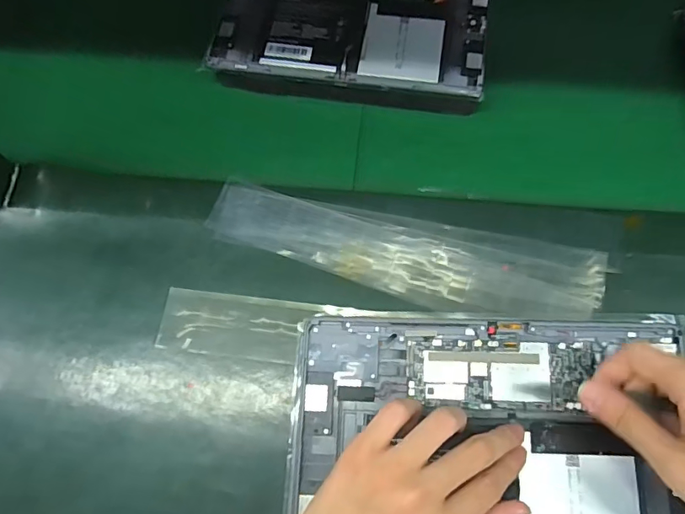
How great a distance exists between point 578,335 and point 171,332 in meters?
0.308

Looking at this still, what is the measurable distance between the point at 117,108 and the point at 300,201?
17.8cm

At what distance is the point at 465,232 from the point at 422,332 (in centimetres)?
11.8

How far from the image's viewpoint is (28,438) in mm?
388

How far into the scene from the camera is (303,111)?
452 mm

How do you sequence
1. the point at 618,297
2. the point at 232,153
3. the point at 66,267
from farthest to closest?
1. the point at 232,153
2. the point at 66,267
3. the point at 618,297

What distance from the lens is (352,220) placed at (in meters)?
0.417

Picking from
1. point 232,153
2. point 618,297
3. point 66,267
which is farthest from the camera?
point 232,153

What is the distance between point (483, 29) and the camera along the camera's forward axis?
1.498ft

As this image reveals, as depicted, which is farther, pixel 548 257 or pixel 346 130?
pixel 346 130

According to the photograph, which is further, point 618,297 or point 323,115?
point 323,115

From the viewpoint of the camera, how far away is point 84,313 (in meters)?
0.410

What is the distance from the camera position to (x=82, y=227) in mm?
430

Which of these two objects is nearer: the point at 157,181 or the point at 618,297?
the point at 618,297

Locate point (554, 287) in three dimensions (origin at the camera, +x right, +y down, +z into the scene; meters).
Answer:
(0.173, 0.025, 0.383)

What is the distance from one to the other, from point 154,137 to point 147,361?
197 mm

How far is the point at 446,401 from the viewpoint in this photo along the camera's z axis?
1.029 ft

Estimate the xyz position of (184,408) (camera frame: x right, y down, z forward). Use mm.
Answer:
(-119, 115, 383)

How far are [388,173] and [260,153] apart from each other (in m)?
0.119

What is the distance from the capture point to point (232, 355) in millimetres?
392

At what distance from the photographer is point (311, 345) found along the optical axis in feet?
1.092

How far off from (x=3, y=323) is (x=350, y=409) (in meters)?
0.298

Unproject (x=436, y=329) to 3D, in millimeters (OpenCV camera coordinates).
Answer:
(65, 50, 329)
